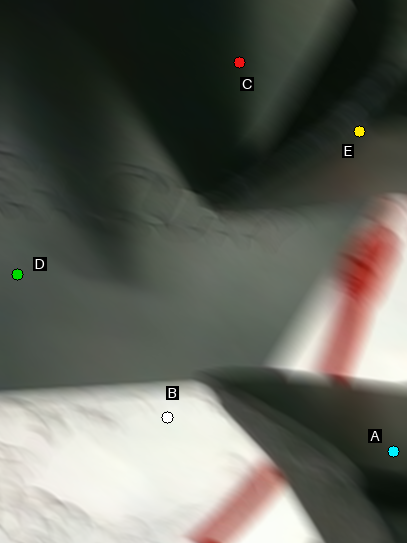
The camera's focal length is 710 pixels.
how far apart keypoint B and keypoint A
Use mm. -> Somewhere around 162 mm.
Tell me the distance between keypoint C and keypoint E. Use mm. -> approx 59 mm
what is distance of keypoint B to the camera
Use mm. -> It's roughly 237 mm from the lens.
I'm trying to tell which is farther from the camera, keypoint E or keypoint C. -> Keypoint C is farther.
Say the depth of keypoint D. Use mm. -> It's roughly 129 mm from the lens.
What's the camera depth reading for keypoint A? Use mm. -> 81 mm from the camera.
